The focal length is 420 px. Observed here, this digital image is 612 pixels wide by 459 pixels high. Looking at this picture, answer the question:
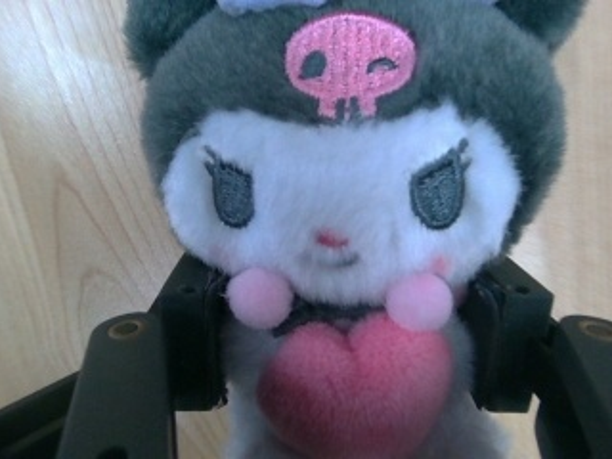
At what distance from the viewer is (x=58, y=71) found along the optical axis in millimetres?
113

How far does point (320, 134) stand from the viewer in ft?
0.212

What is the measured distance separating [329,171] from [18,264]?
11.2 cm

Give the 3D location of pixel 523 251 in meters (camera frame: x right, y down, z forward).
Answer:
(0.064, 0.006, 0.123)

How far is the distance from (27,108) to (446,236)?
0.384 feet

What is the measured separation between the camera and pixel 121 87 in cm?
11.4

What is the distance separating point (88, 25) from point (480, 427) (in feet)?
0.436

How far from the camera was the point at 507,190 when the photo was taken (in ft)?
0.227

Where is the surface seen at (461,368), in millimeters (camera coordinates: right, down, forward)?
(29, 26, 78)

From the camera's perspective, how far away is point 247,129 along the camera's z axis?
0.066 meters

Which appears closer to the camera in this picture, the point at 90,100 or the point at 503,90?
the point at 503,90

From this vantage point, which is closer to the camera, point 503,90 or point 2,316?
point 503,90

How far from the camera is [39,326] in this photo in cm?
13.0

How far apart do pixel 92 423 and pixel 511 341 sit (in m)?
0.066

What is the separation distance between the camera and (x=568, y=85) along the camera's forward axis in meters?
0.113

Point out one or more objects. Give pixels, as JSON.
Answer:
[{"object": "small plush toy", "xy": [333, 192]}]

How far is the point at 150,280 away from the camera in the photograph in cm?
12.6

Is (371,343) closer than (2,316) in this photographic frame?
Yes
